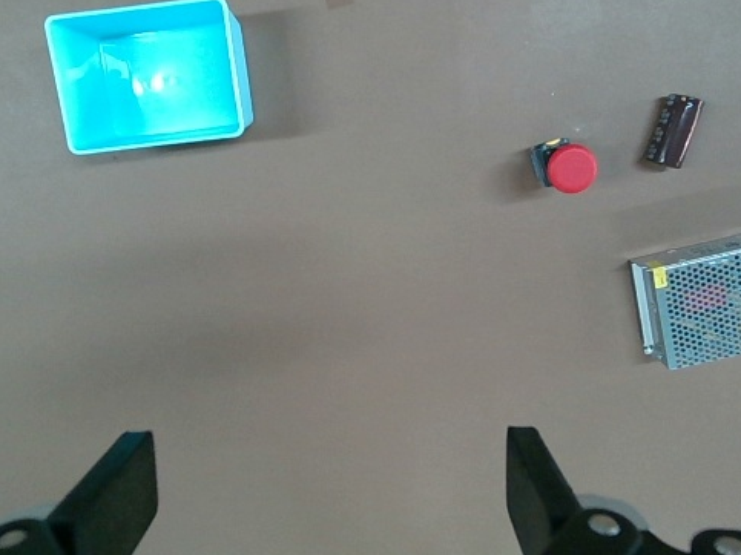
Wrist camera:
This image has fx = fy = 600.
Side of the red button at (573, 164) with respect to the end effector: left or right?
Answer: right
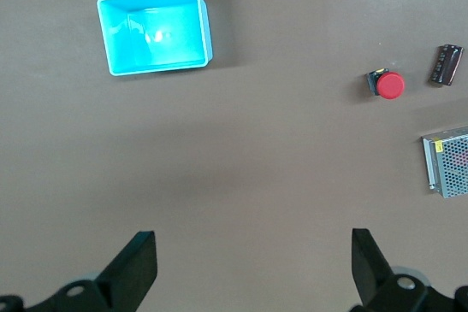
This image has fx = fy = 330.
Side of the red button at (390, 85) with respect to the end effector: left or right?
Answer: right
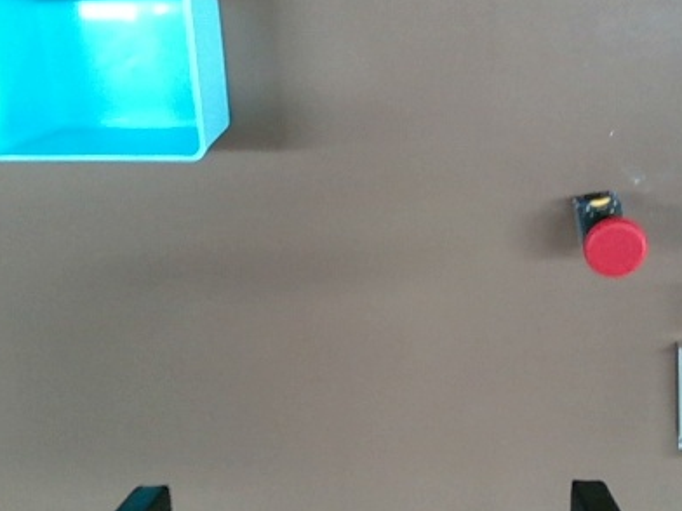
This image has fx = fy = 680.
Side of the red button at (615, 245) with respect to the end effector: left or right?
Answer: right
